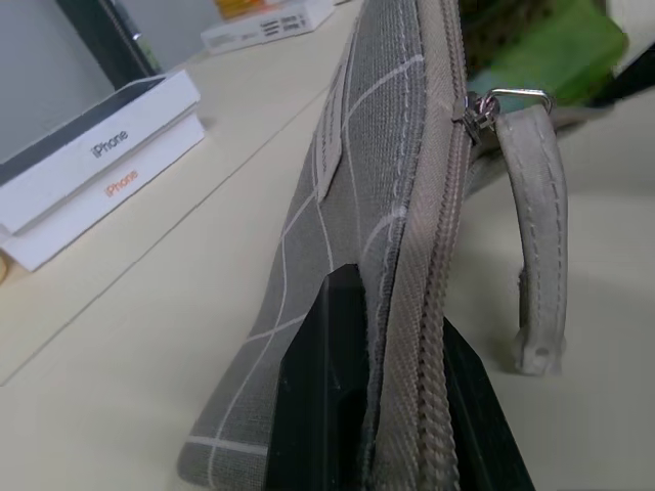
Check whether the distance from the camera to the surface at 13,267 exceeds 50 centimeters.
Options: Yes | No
No
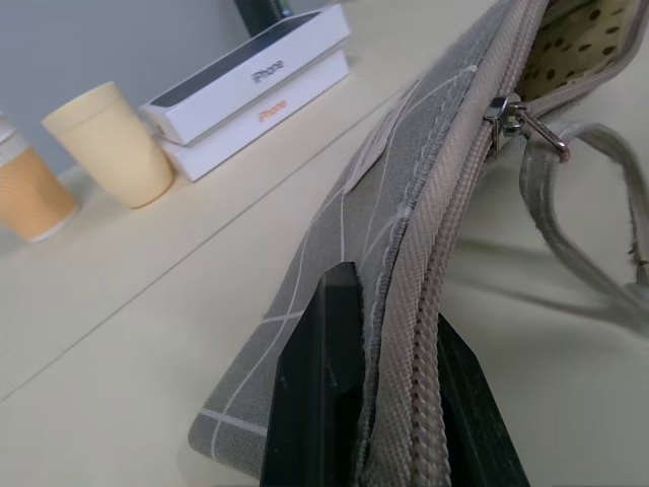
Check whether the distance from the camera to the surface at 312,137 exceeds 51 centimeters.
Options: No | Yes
No
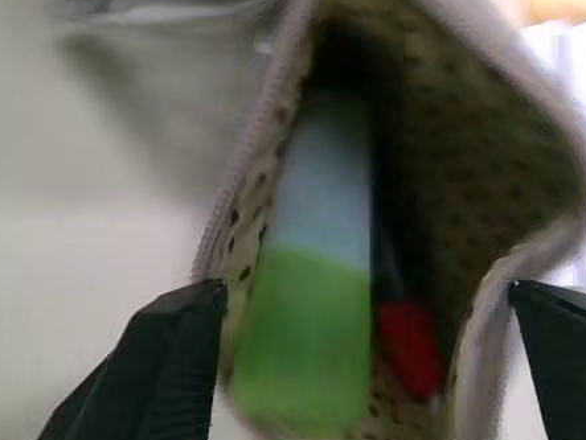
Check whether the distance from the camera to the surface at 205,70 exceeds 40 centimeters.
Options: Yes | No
No
